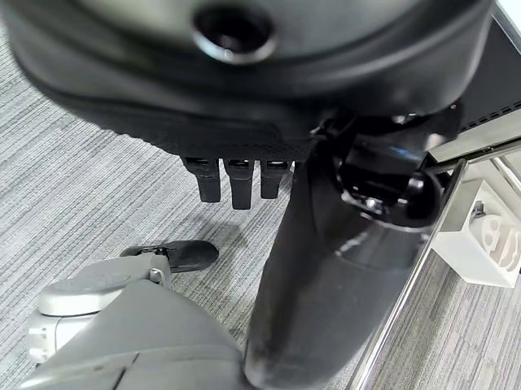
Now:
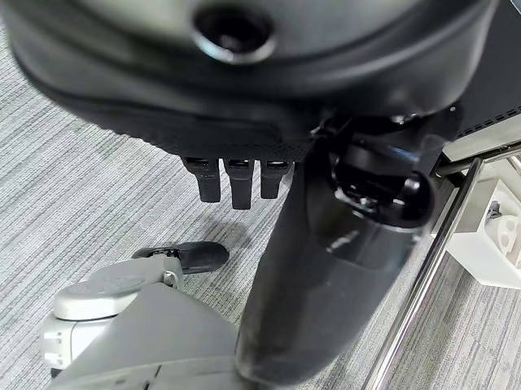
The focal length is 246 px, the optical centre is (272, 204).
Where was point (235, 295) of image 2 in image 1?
[225, 293]
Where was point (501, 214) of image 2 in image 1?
[485, 213]
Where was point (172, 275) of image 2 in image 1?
[158, 273]
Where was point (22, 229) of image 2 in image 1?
[7, 227]
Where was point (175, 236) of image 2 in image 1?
[164, 234]
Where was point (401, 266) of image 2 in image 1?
on the gripper
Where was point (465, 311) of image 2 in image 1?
[450, 308]
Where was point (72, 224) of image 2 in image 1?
[58, 222]
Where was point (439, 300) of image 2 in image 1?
[425, 297]
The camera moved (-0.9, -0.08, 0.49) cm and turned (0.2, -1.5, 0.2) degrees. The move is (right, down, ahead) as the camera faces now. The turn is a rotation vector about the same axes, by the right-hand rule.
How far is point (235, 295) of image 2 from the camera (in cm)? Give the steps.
Same point in image 1: (225, 293)
Lens distortion: small
With the camera's turn undone = (225, 293) rotated by (-0.2, 1.5, -0.2) degrees = (232, 294)
Shift in x = 232 - 235 = -3 px, too small to triangulate
Estimated depth ≈ 59.1 cm
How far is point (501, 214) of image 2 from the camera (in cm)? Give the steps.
Same point in image 1: (485, 213)
Lens distortion: small
With the camera's turn undone = (485, 213) rotated by (-0.2, 1.5, -0.2) degrees = (497, 213)
Shift in x = 497 - 501 = -4 px, too small to triangulate
Estimated depth ≈ 68.3 cm
